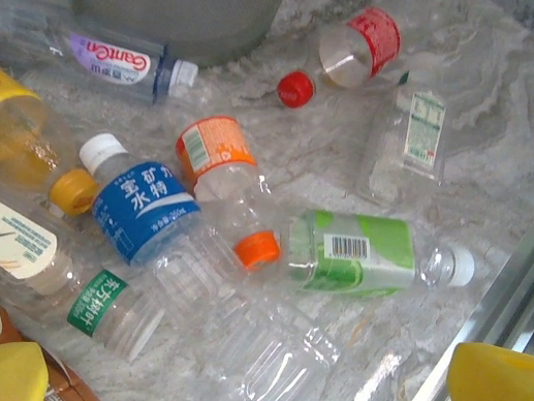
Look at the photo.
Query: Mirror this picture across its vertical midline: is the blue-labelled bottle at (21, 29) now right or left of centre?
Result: right
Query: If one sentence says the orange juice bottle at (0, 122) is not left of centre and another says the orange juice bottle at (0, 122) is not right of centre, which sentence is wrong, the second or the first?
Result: the first
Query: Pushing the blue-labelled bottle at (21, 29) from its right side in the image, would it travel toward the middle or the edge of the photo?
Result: the edge
